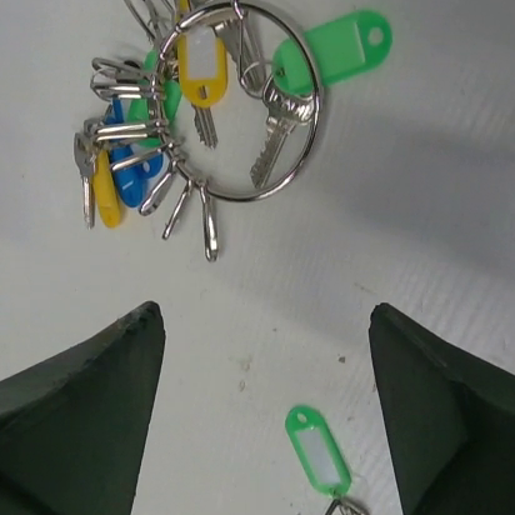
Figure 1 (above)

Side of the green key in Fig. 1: left.
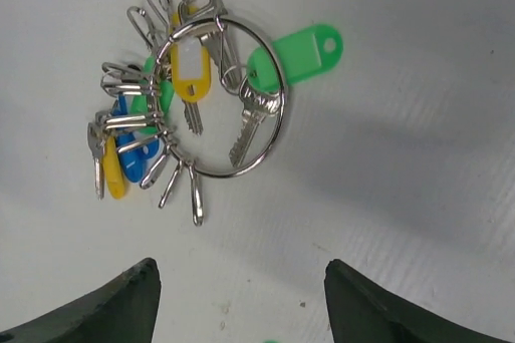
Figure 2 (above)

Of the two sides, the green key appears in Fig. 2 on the left.
